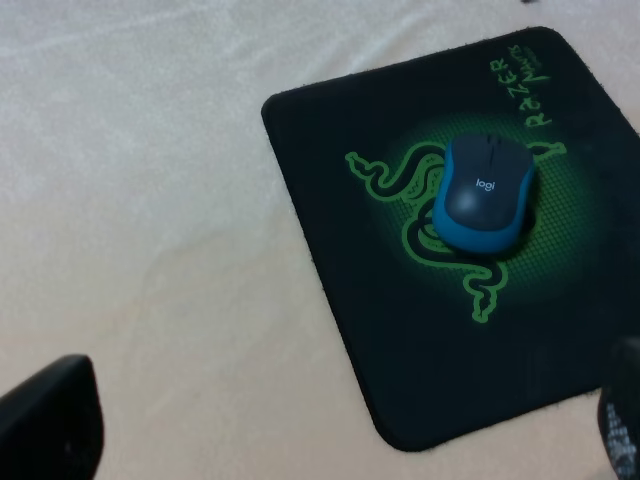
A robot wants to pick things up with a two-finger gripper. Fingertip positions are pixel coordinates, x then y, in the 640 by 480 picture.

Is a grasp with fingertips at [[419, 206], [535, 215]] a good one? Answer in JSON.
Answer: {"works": true}

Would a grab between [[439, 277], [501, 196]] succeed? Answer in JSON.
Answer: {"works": false, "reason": "finger_hits_object"}

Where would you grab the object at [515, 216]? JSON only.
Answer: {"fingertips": [[421, 188], [540, 211]]}

